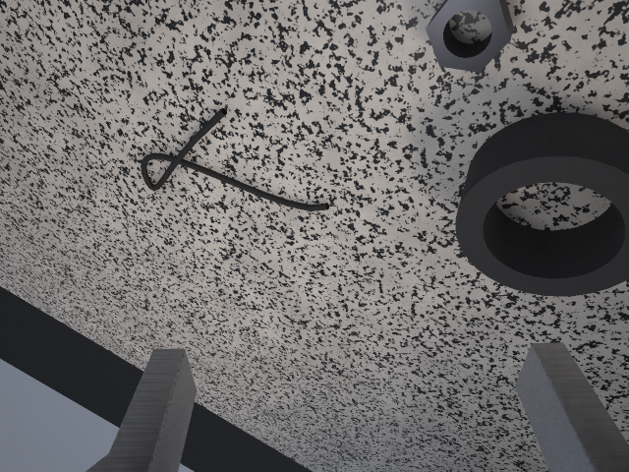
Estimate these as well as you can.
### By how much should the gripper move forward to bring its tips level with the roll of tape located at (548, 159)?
Along the tool axis, the roll of tape located at (548, 159) sits beyond the tool tip by 13.9cm.

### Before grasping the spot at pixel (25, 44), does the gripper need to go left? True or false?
True

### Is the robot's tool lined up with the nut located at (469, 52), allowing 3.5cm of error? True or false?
False

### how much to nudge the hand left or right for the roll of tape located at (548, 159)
The arm's lateral step to align the jaws with the roll of tape located at (548, 159) is 11.4cm right.

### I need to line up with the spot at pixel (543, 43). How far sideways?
Compared with the fingertips, the spot at pixel (543, 43) sits off to the side by 11.4cm right.

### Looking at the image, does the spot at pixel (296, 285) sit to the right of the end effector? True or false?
False

